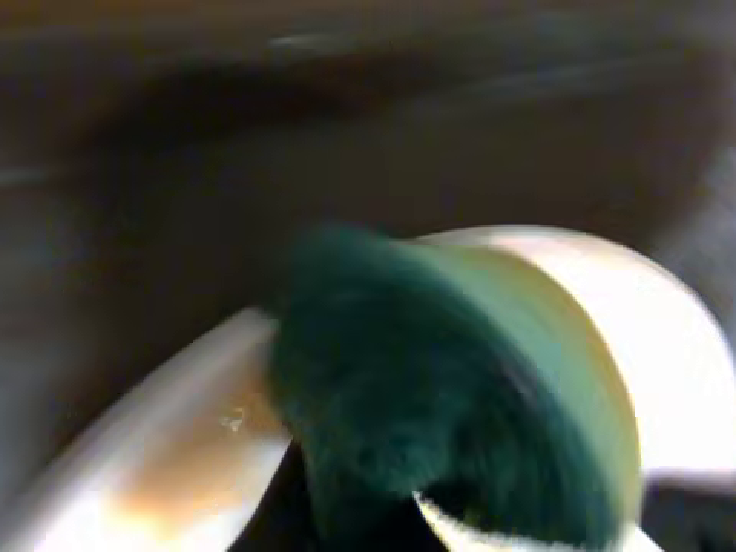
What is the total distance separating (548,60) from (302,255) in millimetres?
68

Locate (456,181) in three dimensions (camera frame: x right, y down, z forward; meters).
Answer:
(0.018, -0.020, 0.106)

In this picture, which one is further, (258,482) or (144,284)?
(258,482)

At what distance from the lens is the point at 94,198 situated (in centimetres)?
7.4

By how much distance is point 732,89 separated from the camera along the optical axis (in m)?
0.141

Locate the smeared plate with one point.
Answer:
(157, 459)

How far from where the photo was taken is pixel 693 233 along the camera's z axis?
0.148m

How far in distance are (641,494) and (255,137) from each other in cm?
15.5

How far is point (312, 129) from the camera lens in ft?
0.290

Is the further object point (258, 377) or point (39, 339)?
point (258, 377)

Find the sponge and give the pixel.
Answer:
(448, 385)

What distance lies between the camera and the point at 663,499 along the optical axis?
6.03 inches

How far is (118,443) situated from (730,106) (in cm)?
17.4

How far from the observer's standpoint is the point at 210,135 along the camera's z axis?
0.264 ft

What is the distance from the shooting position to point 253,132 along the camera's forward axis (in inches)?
3.29

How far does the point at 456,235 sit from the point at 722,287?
105 mm

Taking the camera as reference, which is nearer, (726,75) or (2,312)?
(2,312)

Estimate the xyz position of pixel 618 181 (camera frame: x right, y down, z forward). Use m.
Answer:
(0.063, -0.024, 0.129)

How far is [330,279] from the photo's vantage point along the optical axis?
0.322 ft
